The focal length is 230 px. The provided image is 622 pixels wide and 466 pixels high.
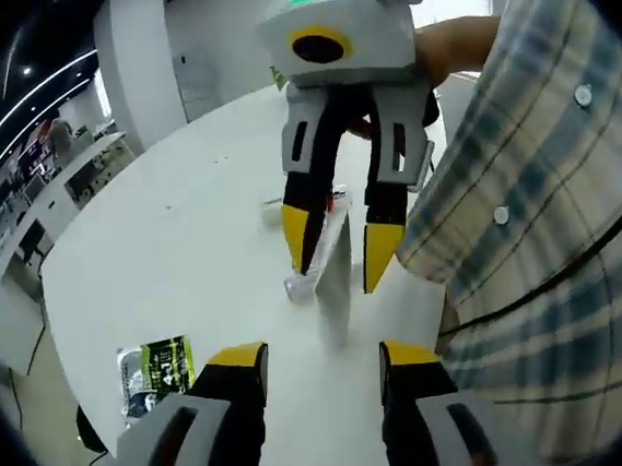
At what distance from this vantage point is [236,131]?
0.76 m

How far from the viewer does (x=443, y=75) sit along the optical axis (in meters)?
0.11

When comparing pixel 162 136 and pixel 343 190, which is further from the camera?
pixel 162 136

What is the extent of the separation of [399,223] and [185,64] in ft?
12.19

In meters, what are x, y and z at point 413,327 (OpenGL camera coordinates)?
(0.131, -0.121, -0.256)

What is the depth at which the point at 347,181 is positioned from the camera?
47.6 centimetres

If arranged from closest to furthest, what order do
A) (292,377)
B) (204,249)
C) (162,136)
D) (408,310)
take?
(292,377) → (408,310) → (204,249) → (162,136)

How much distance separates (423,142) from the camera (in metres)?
0.10

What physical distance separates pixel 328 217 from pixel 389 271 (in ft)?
0.47

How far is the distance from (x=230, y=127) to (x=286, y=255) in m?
0.71

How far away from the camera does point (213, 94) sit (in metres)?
2.59

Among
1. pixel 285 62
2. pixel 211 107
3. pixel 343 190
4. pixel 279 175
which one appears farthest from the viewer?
pixel 211 107

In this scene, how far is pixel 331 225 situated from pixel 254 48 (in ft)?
9.03

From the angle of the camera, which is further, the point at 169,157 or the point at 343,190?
the point at 169,157

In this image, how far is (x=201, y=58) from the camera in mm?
2169

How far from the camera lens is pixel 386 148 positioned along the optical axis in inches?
4.52

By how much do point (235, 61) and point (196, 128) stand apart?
210.1 centimetres

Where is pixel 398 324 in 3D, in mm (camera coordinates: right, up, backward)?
(111, -117, -262)

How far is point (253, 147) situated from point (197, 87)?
3.03 meters

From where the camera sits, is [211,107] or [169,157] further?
[211,107]

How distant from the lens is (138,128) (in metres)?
1.80

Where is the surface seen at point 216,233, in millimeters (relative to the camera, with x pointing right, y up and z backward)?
(-174, 1, -403)

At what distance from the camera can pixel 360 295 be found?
298mm
